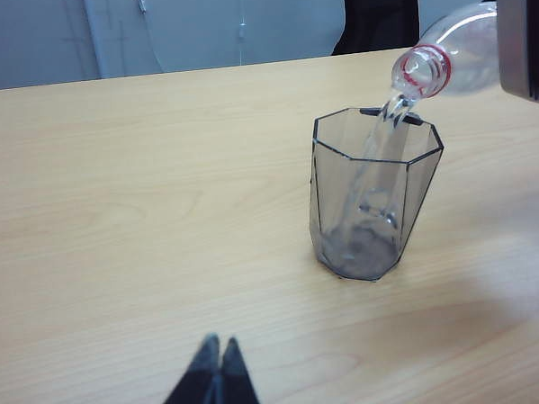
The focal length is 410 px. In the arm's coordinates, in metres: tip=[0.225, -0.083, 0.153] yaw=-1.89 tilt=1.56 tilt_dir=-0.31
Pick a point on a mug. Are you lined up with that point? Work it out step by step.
Mug: at (372, 193)
Spot straight below the gripper: below the picture
Offset right in the picture ~ 0.072 m
Offset up in the picture ~ 0.147 m
Picture right, in the arm's axes = (cos(yaw), sin(yaw)) = (cos(-1.89), sin(-1.89)) = (-0.314, -0.949)
Picture up, in the arm's axes = (-sin(yaw), cos(yaw)) = (0.949, -0.314)
Move = offset right * picture right + offset up * picture up = 0.072 * (-0.314, -0.949) + 0.147 * (0.949, -0.314) = (0.117, -0.114) m
New position = tip + move = (0.225, -0.083) + (0.117, -0.114) = (0.342, -0.197) m
Length of the move = sqrt(0.117**2 + (-0.114)**2) = 0.163 m
Lined up (within 0.02 m)? 0.163 >= 0.02, so no
